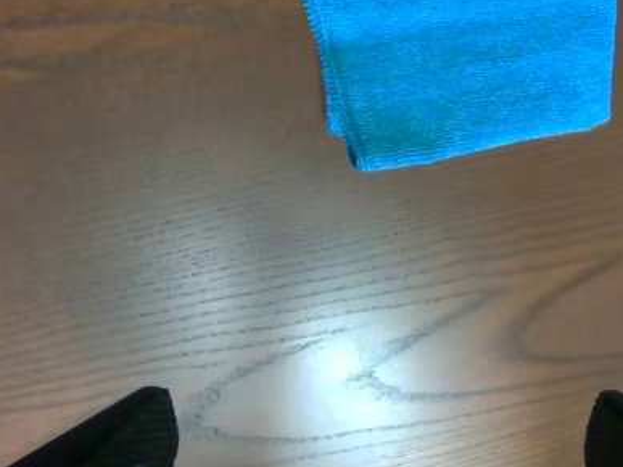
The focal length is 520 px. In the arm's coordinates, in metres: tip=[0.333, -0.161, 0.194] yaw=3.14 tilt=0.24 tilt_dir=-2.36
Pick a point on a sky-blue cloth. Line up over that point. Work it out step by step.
Sky-blue cloth: pixel (462, 24)
Going straight down, the gripper lands at: (313, 186)
Error right in the image ≈ 0.074 m
Error up in the image ≈ 0.082 m
Image right, in the arm's axes = (cos(yaw), sin(yaw)) = (cos(3.14), sin(3.14)) = (-1.000, 0.002)
Image up, in the arm's axes = (-sin(yaw), cos(yaw)) = (-0.002, -1.000)
Move = error right · image right + error up · image up = 0.074 · (-1.000, 0.002) + 0.082 · (-0.002, -1.000) = (-0.074, -0.082) m
Goal = tip + move = (0.333, -0.161) + (-0.074, -0.082) = (0.259, -0.243) m
Length of the move = √((-0.074)² + (-0.082)²) = 0.110 m
Lined up to begin with (within 0.02 m)? 0.110 ≥ 0.02, so no
